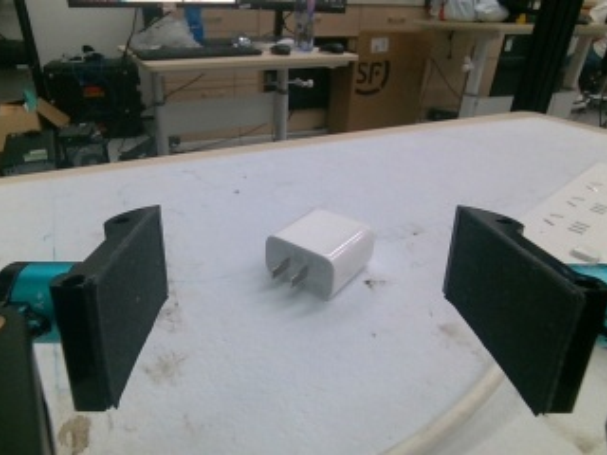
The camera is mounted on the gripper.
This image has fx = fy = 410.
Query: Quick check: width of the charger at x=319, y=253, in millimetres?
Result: roughly 56 millimeters
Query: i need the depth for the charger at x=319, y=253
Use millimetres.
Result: roughly 223 millimeters
